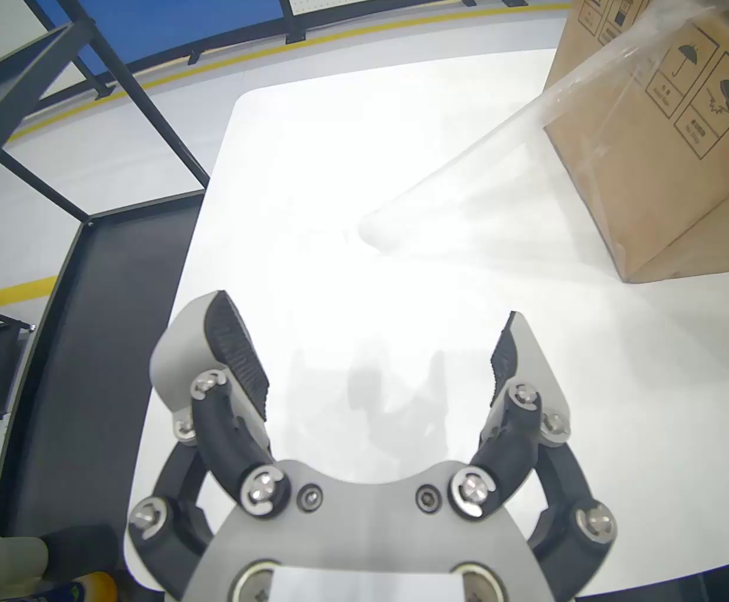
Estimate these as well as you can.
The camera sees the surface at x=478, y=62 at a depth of 0.385 meters.
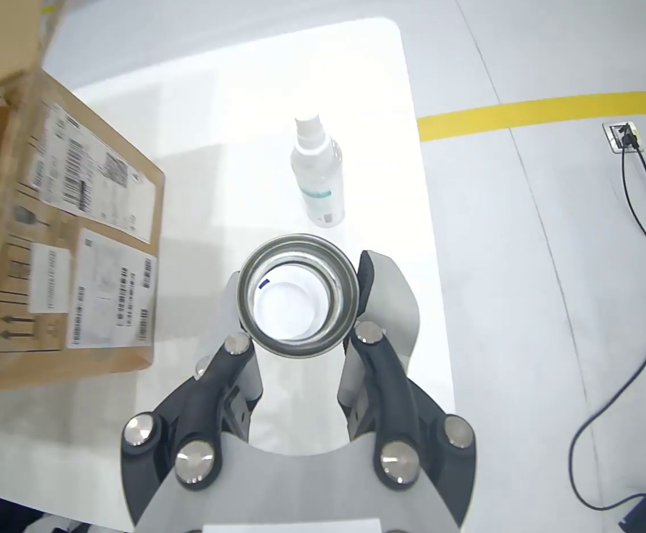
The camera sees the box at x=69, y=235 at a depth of 0.206 meters.
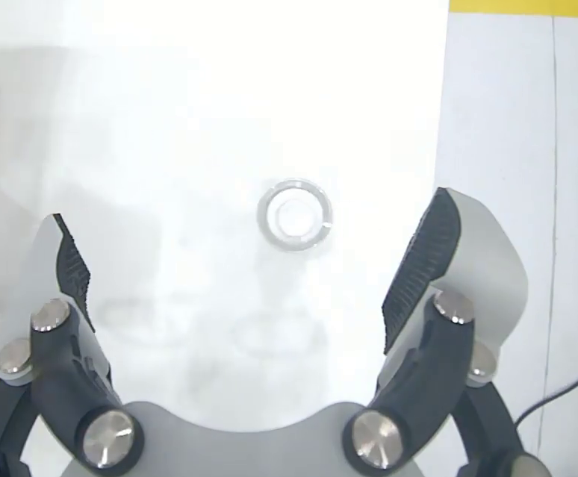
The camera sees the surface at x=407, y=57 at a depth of 0.256 meters.
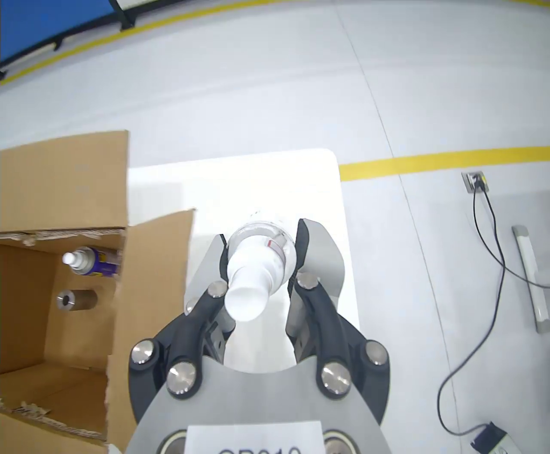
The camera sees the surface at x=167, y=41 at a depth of 1.480 meters.
